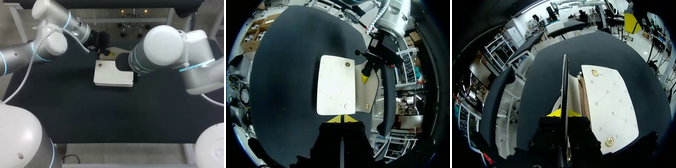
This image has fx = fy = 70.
From the camera, how far is the bag at [336, 86]?
23.6 centimetres
As seen in the photo, which lies farther from the camera: point [400, 90] or point [340, 48]?
Point [400, 90]
For this image, determine the depth of point [301, 136].
19.6 centimetres
Estimate how far from the lens point [346, 91] is.
24.3 centimetres
what is distance of point [344, 103] to the camera
23.5 centimetres
please estimate depth for point [348, 111]
23.5 centimetres
From the camera, how far is point [343, 68]?
25.1 centimetres
